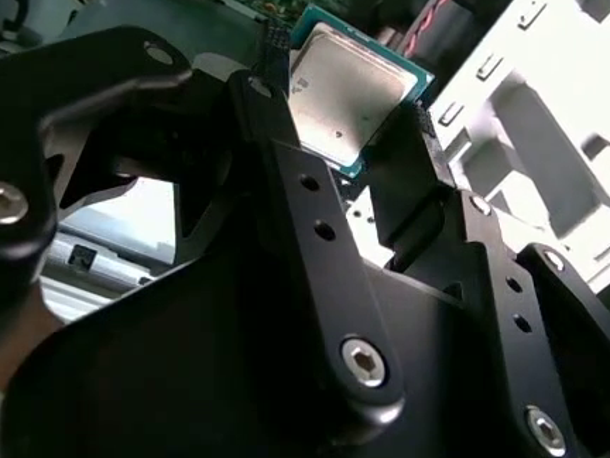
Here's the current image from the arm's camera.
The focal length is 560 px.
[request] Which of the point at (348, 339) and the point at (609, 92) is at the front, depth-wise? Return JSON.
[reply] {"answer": "point at (348, 339)"}
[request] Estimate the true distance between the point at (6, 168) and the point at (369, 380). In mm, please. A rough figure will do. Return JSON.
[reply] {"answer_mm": 52}
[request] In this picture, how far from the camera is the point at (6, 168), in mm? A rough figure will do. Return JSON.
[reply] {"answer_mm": 69}
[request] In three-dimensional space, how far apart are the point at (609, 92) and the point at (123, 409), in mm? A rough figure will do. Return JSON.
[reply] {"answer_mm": 421}
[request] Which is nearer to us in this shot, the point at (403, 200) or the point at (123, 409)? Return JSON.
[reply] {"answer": "point at (123, 409)"}
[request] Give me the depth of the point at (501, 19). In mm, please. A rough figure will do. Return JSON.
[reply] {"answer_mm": 187}
